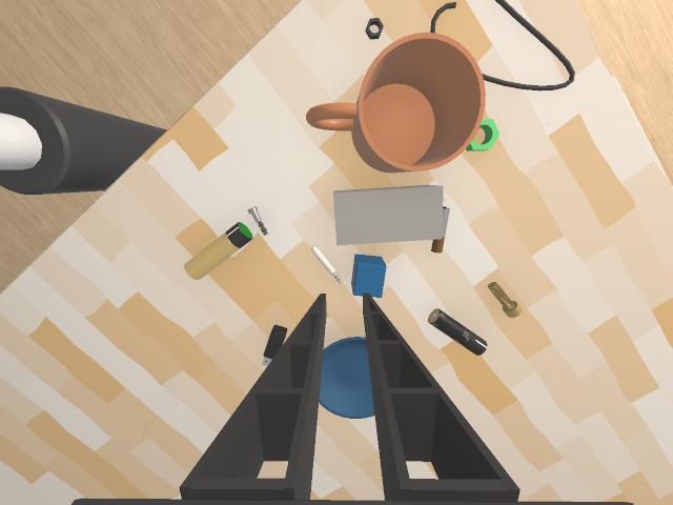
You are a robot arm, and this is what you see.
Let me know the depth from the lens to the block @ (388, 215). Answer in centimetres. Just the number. 24.9
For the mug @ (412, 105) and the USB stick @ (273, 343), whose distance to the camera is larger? USB stick
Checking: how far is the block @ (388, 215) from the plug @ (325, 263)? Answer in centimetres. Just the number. 8.5
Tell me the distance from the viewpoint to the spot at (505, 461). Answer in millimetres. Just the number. 369
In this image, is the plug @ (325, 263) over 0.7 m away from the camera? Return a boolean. false
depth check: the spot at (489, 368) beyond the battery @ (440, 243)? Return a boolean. true
